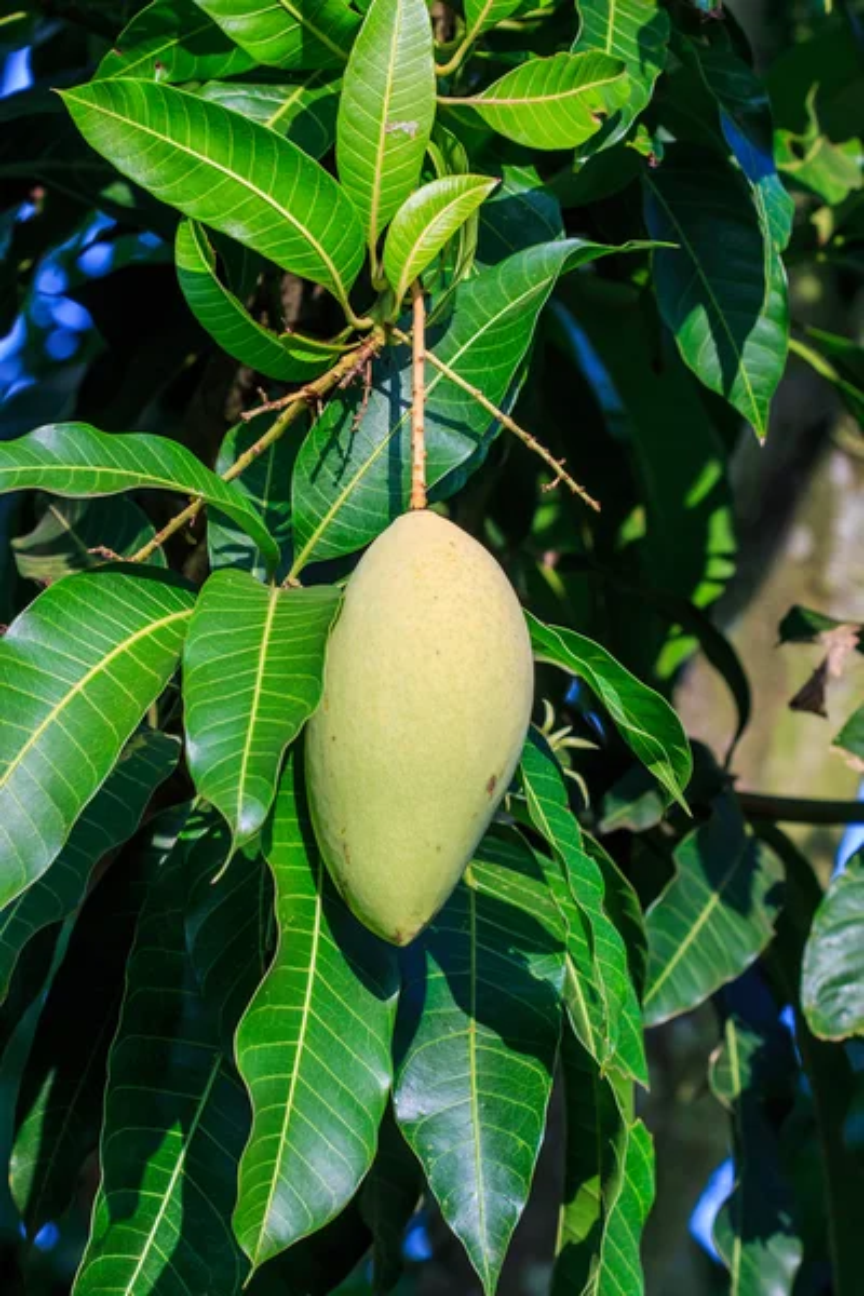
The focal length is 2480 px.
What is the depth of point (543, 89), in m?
0.869
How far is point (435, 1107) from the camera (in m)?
0.850
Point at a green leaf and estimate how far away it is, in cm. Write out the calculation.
Pixel: (312, 1048)
Endpoints: (294, 750), (299, 1238)
Size in the image = sqrt((299 - 294)^2 + (1238 - 750)^2) = 488 px
True size ≈ 15.4 cm
Distance = focal length * true size / size in the image = 2480 * 15.4 / 488 = 78.3 cm
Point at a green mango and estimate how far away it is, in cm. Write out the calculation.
Pixel: (415, 720)
Endpoints: (385, 936), (446, 521)
Size in the image = sqrt((446 - 385)^2 + (936 - 521)^2) = 419 px
True size ≈ 12.4 cm
Distance = focal length * true size / size in the image = 2480 * 12.4 / 419 = 73.4 cm
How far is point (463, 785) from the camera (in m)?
0.733
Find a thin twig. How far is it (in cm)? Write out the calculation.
Pixel: (273, 433)
Endpoints: (130, 560), (383, 331)
Size in the image = sqrt((383 - 130)^2 + (560 - 331)^2) = 341 px
True size ≈ 11.8 cm
Distance = focal length * true size / size in the image = 2480 * 11.8 / 341 = 85.8 cm
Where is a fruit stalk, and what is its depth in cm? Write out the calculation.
Pixel: (417, 398)
Endpoints: (417, 279), (417, 506)
Size in the image = 506 - 279 = 227 px
True size ≈ 7.3 cm
Distance = focal length * true size / size in the image = 2480 * 7.3 / 227 = 79.8 cm
